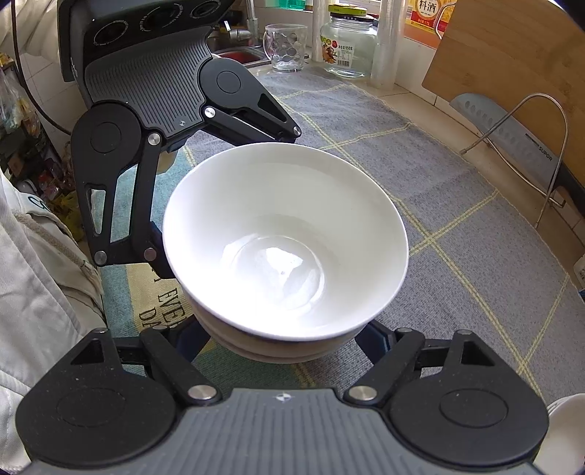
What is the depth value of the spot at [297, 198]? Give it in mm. 147
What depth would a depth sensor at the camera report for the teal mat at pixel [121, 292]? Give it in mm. 194
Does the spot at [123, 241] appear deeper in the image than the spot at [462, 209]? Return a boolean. False
